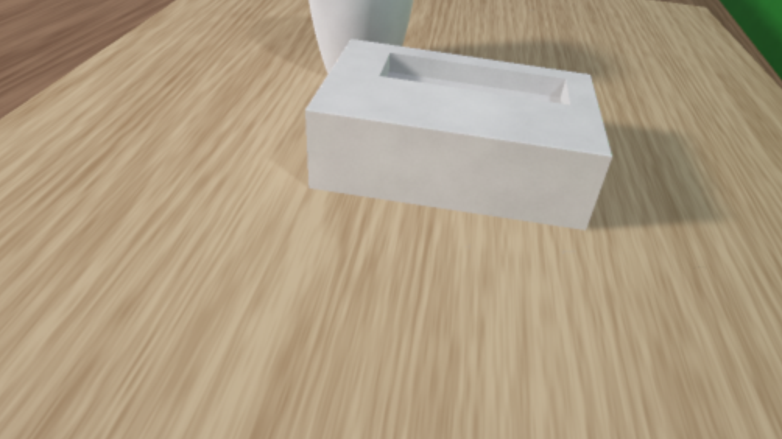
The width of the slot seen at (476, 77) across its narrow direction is 0.028 m.
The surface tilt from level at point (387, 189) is 90°.
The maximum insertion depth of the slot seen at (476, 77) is 0.010 m.
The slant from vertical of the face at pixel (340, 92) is 90°.
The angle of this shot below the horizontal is 39°.
